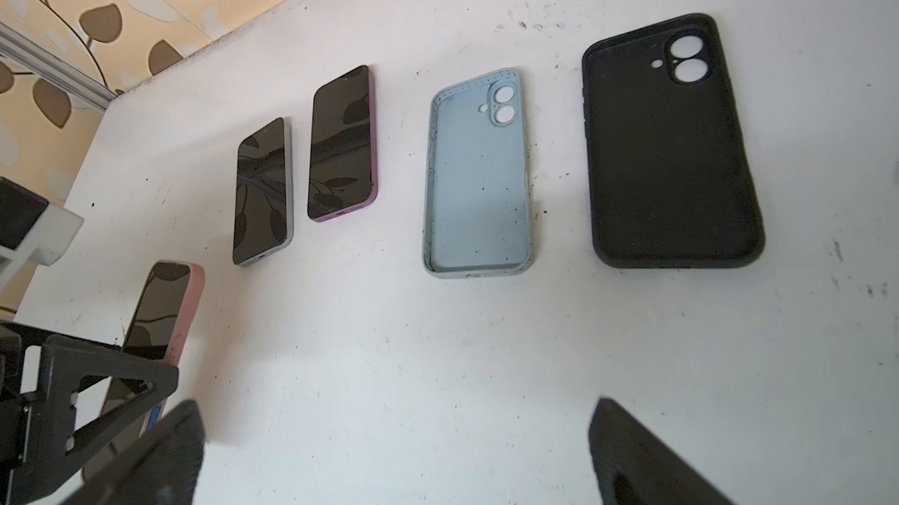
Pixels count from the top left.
Q1. If the purple phone were moved to the opposite side of the gripper, would it then be to the right of the gripper from the camera's view?
A1. Yes

Q2. To push the purple phone away from the gripper, which side of it should your hand go on, right or left, as seen from the camera?
A2. Right

